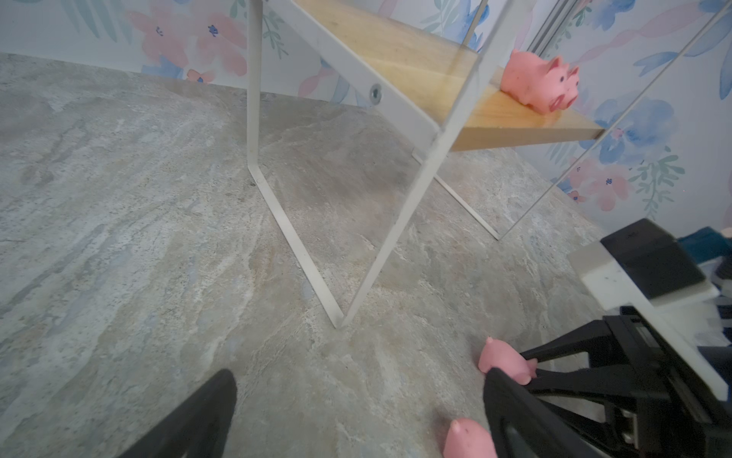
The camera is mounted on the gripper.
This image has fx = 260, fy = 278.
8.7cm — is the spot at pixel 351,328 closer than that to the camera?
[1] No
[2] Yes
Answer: 1
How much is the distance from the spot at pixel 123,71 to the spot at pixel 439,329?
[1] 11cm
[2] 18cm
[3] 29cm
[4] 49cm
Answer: 4
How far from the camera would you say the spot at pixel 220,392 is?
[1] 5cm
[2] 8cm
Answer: 2
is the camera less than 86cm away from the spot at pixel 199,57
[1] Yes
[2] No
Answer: 1
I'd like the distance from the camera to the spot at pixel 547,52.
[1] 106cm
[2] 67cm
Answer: 2
